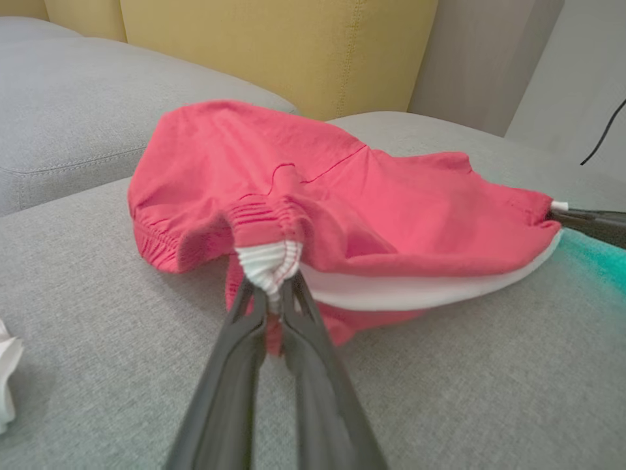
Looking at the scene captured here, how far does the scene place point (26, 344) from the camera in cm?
12.9

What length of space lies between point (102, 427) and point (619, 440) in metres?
0.22

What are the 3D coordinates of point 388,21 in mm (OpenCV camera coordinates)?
(140, -402, 632)

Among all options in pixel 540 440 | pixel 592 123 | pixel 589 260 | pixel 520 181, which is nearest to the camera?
pixel 540 440

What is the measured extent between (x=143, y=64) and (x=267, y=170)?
0.73 m

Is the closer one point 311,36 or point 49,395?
point 49,395

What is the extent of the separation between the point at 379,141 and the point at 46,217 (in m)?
0.36

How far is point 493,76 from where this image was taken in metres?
0.76

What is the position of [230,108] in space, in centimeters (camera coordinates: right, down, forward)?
(-6.8, -10.5, 26.1)

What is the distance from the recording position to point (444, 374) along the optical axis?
155 mm

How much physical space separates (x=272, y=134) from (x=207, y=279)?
139 millimetres

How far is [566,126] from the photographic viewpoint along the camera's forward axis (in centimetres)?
90.3

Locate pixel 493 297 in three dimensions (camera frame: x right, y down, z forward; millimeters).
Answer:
(107, 38, 202)

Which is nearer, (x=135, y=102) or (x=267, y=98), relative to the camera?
(x=135, y=102)

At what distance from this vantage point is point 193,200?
187 mm

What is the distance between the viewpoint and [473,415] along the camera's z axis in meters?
0.14

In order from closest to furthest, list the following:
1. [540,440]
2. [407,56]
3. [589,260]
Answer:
[540,440], [589,260], [407,56]

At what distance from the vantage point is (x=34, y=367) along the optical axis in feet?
0.40

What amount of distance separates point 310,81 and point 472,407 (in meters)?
0.67

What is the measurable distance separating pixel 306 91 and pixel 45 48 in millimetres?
765

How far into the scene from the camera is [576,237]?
27.9cm

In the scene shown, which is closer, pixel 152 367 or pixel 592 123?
pixel 152 367

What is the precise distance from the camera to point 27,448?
98 millimetres
